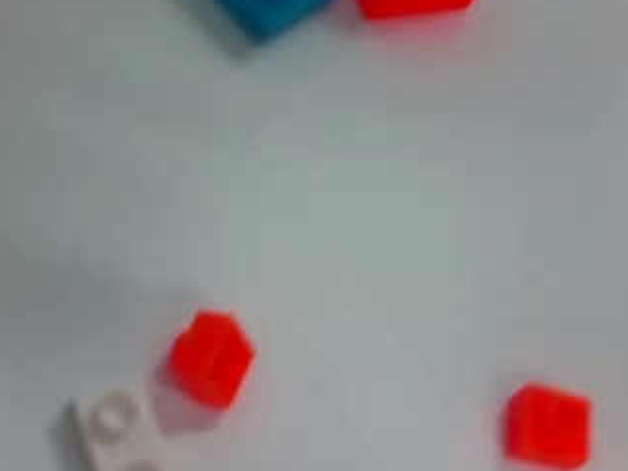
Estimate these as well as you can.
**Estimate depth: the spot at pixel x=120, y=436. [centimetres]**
25.6 cm

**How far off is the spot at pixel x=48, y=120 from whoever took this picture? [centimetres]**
29.4 cm

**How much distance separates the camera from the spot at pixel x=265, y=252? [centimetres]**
29.5 cm

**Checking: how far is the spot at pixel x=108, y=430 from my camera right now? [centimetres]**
25.6 cm

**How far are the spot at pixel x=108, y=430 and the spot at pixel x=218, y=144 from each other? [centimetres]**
8.4 cm

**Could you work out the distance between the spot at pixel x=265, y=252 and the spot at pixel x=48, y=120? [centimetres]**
6.4 cm

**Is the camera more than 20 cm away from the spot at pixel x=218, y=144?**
Yes

